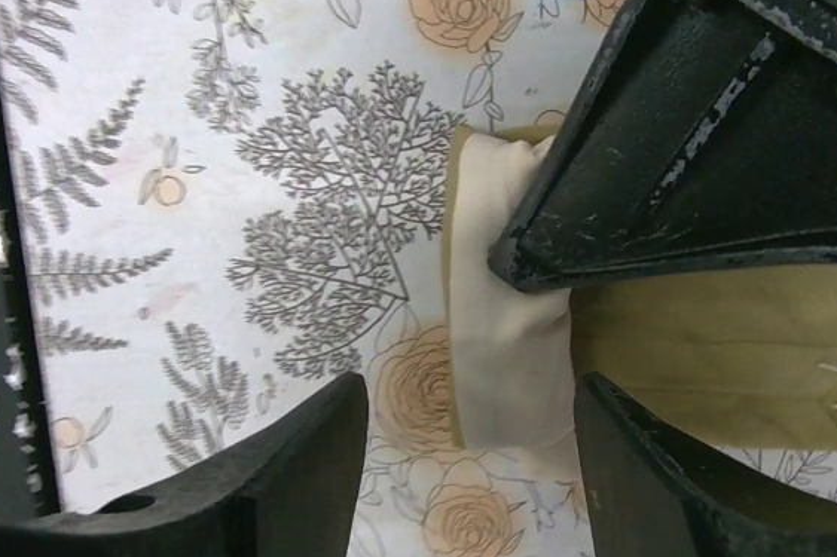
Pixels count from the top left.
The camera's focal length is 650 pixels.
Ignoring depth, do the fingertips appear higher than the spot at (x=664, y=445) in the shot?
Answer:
yes
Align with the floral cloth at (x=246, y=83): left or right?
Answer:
left
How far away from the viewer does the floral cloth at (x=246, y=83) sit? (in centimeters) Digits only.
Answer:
16.3
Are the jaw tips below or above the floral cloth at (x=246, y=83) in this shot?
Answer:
below
